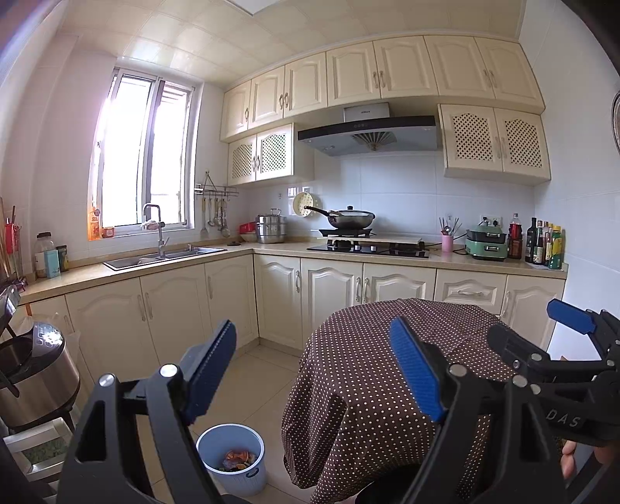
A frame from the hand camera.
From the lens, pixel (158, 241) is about 1.494 m away.
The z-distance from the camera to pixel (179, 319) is 1.177 m.
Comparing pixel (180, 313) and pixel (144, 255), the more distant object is pixel (144, 255).
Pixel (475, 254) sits 1.129 m from the camera.
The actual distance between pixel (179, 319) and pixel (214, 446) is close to 0.746 m.
